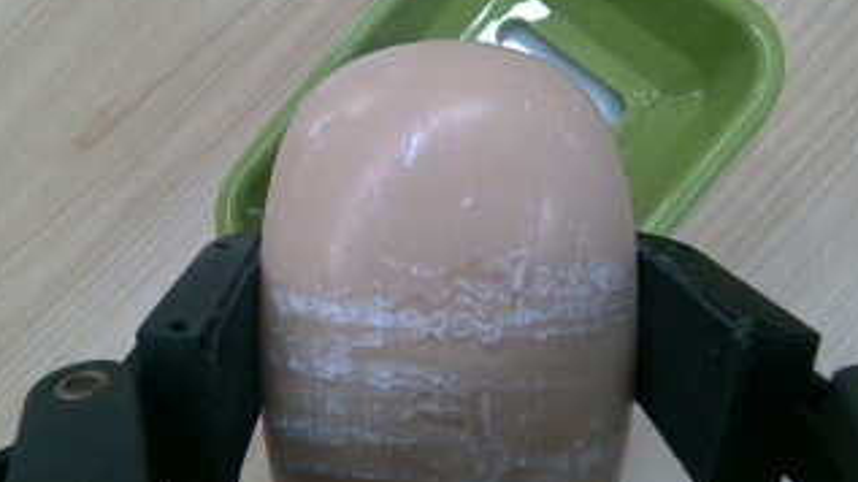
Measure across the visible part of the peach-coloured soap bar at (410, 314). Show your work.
True size: about 5.0 cm
Edges: (263, 314), (634, 314)
Size in pixels = 634 - 263 = 371 px
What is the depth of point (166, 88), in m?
0.18
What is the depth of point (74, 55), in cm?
18.8
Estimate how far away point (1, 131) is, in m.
0.19
